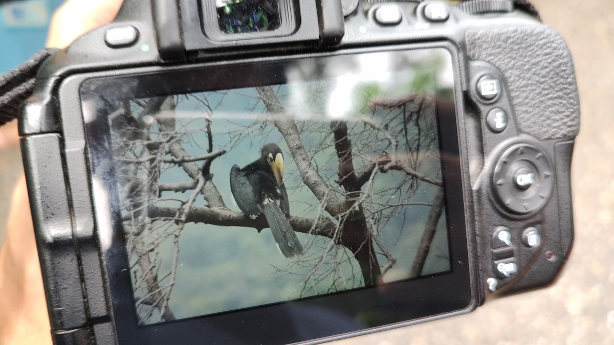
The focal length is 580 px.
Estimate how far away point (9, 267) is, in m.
0.147
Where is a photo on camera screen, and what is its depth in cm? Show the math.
Pixel: (285, 185)
Edges: (125, 231), (437, 143)
Size in pixels = √((437 - 125)² + (231 - 143)²) = 324 px
Actual size ≈ 6.8 cm
Distance from the camera = focal length × actual size / size in pixels = 580 × 6.8 / 324 = 12.2 cm
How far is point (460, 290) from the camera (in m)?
0.131
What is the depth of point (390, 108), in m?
0.125
